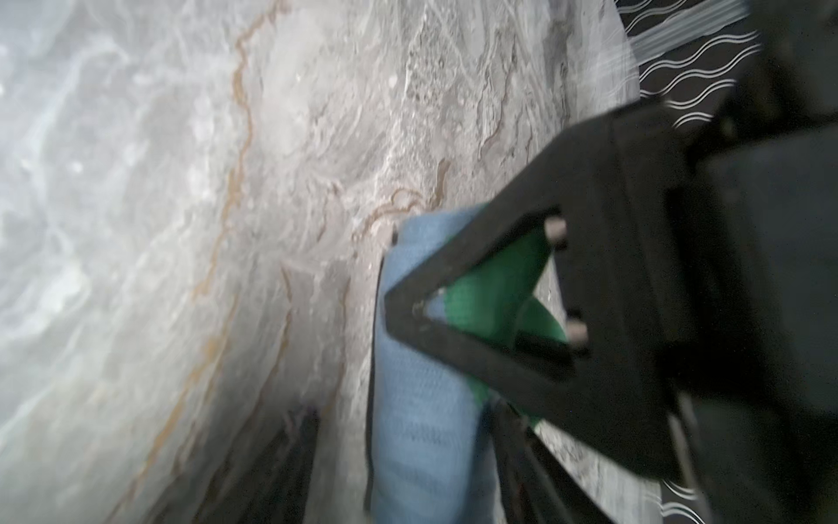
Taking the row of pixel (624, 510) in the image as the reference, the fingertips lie above it.
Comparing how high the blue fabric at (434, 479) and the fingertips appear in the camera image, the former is lower.
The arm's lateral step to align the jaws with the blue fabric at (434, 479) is 0.4 inches right.
